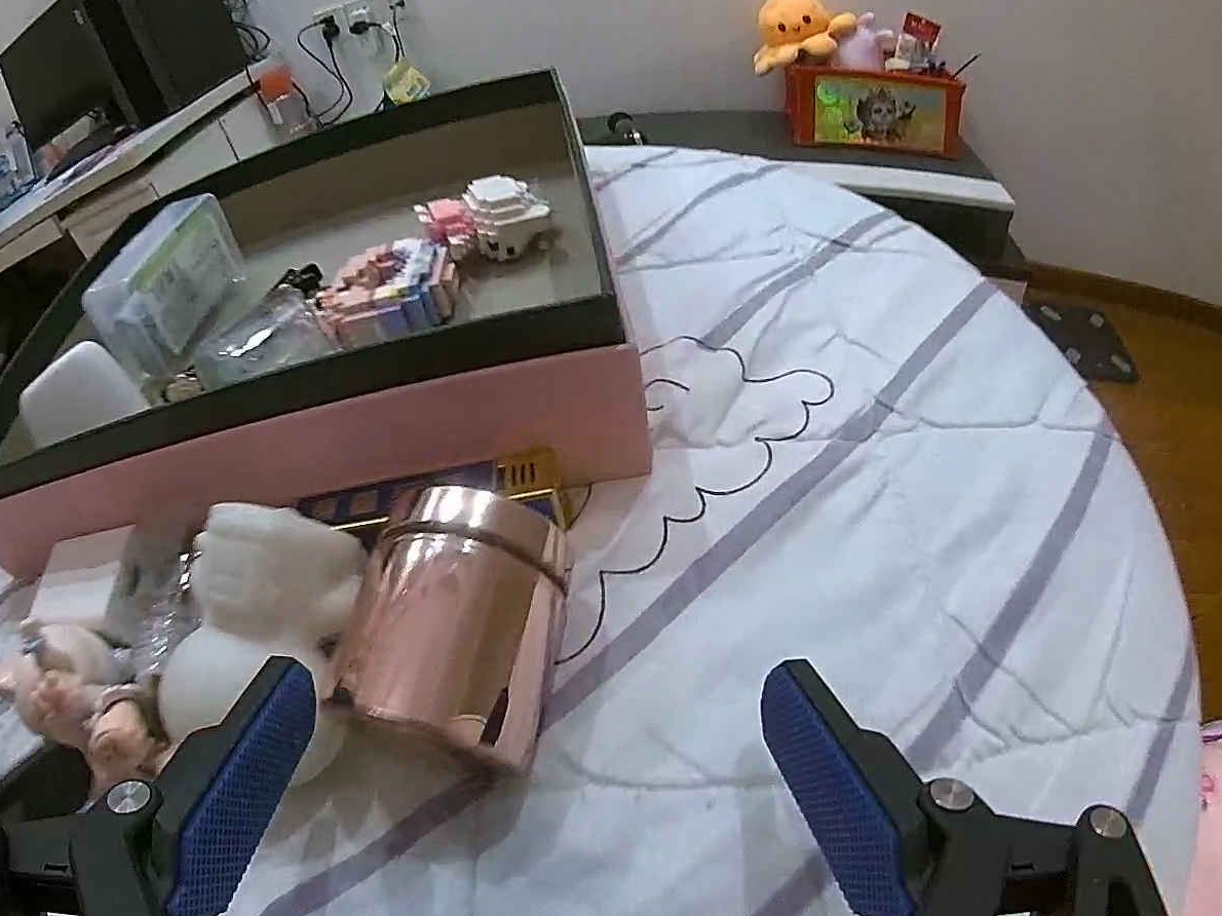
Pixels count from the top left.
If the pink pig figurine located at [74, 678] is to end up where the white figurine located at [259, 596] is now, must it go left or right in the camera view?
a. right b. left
a. right
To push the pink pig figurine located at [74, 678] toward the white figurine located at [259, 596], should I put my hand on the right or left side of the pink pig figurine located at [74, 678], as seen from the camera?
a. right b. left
b. left
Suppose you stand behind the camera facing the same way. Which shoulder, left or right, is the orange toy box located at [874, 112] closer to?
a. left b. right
b. right
